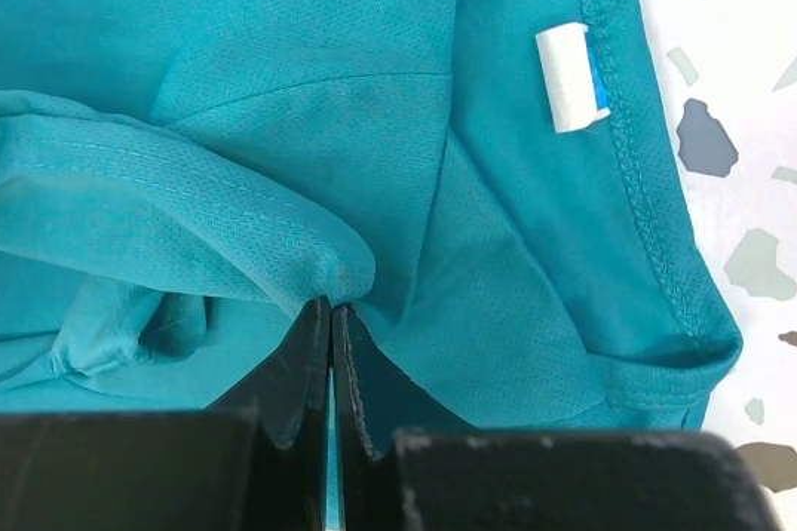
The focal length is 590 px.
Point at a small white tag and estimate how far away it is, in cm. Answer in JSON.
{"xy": [573, 74], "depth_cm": 14.3}
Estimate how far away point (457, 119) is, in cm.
15.8
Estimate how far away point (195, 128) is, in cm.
15.9
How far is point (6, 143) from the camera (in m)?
0.158
